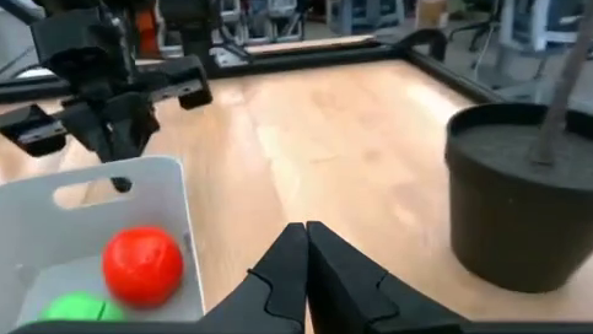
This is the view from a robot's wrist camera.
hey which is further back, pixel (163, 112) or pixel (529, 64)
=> pixel (529, 64)
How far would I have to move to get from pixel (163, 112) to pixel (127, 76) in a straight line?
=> approx. 22.8cm
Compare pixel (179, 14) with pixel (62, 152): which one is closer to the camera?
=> pixel (62, 152)
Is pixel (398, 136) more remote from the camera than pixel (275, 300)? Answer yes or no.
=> yes
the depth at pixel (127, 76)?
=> approx. 33.2cm
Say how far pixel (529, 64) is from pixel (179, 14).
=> approx. 243.0cm
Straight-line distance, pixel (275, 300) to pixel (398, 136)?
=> approx. 43.1cm
